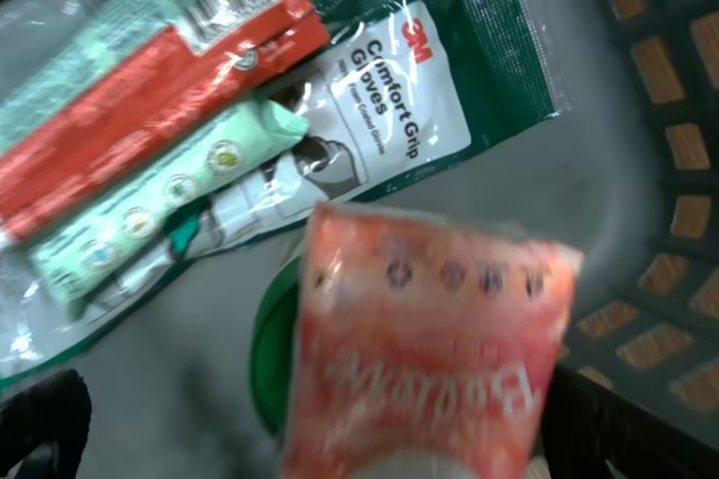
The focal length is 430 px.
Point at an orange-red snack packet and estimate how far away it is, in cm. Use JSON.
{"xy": [437, 301], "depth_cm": 7.6}
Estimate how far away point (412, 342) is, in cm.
7.7
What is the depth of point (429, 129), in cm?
17.4
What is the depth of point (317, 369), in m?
0.079
